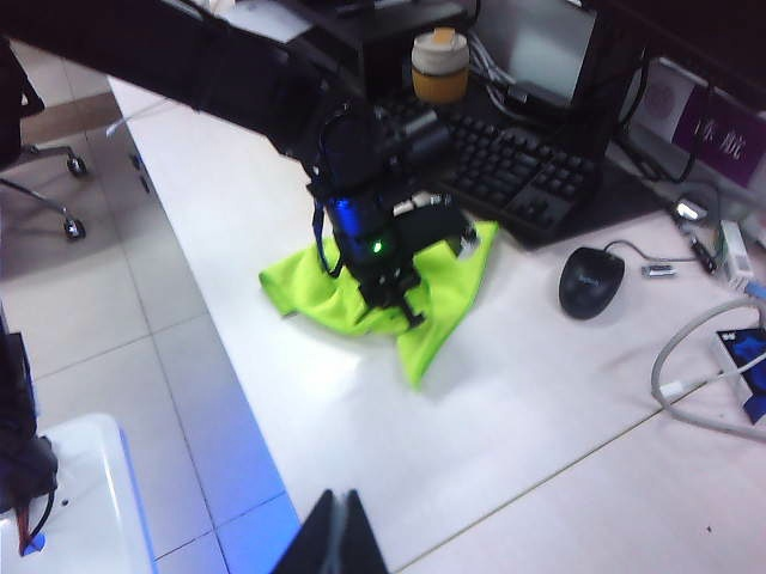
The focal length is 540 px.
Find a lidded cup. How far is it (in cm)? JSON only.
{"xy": [438, 66], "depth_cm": 79.4}
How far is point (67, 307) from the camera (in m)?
1.632
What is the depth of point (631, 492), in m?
0.469
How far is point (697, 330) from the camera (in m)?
0.585
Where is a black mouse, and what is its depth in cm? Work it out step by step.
Location: (590, 281)
Opposite edges: (561, 272), (614, 296)
Span in the image = √((614 - 561)² + (296 - 272)²) = 58 px
Actual span ≈ 6.1 cm
Depth = focal length × actual span / span in the image = 540 × 6.1 / 58 = 56.8 cm
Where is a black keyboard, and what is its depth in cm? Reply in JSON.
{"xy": [516, 168], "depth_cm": 70.8}
